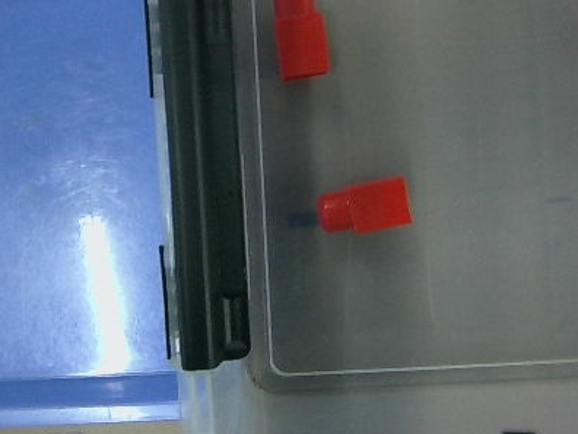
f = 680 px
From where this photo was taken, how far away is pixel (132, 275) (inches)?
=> 18.6 inches
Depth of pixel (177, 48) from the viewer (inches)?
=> 11.4 inches
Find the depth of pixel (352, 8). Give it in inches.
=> 18.0 inches
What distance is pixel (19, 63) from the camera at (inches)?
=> 17.8 inches
